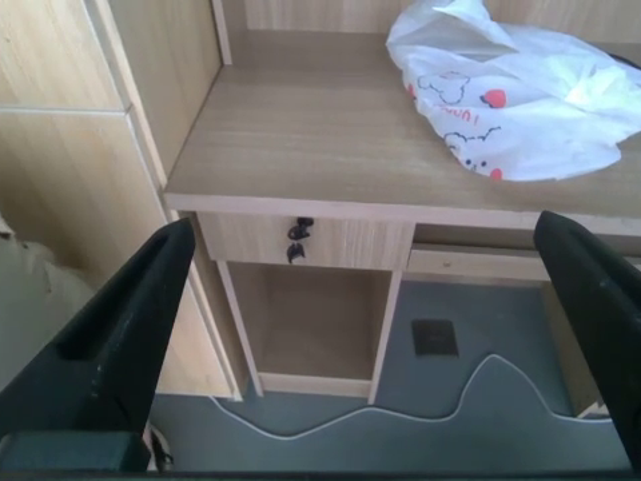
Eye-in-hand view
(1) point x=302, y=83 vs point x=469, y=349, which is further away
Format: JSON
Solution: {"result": "point x=469, y=349"}
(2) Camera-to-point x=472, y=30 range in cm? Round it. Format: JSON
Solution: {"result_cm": 57}
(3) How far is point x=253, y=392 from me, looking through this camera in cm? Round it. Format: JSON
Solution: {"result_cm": 99}
